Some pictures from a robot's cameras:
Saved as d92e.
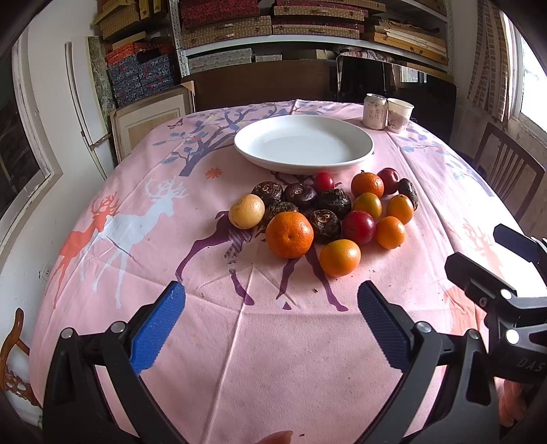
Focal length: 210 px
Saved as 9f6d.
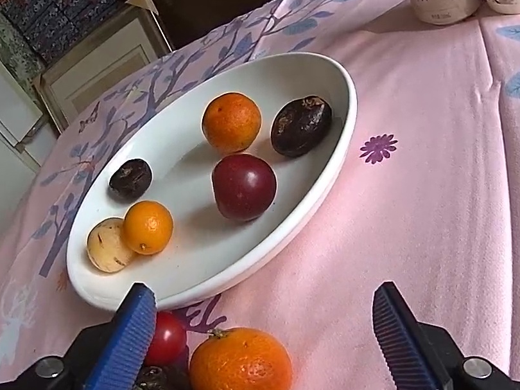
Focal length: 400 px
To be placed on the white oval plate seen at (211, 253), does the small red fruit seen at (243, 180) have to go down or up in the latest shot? down
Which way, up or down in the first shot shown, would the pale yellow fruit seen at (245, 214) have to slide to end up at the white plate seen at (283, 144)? up
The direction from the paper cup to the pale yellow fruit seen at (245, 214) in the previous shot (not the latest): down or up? down
